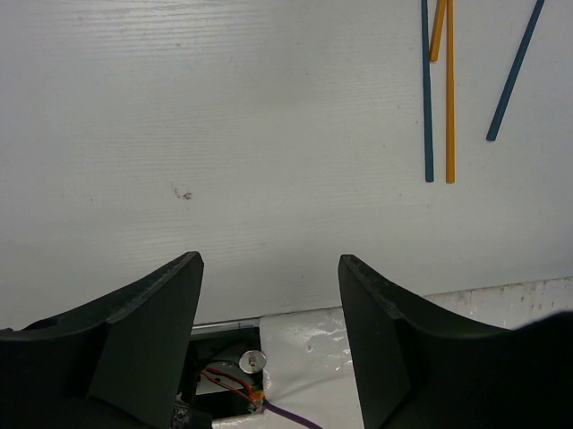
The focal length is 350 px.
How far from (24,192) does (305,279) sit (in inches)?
10.78

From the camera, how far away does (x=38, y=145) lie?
296mm

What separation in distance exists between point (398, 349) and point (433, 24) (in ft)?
1.113

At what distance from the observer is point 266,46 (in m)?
0.302

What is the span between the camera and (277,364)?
39.0 cm

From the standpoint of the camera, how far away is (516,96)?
0.349 metres

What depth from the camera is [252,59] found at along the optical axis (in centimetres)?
30.3

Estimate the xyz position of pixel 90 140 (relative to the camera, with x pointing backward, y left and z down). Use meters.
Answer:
(-0.301, 0.167, -0.069)

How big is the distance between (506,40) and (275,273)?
320 millimetres

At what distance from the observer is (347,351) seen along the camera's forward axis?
1.312 ft

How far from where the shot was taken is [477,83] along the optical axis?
1.114 ft

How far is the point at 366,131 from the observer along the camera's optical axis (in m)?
0.336

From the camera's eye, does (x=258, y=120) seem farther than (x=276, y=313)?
No

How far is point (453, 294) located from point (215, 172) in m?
0.301

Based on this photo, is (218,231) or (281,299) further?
(281,299)

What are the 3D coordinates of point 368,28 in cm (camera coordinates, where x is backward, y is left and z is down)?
(-31.0, -7.7, -17.2)

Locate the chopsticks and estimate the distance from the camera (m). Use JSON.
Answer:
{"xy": [449, 89], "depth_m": 0.336}

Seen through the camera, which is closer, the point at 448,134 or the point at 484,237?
the point at 448,134
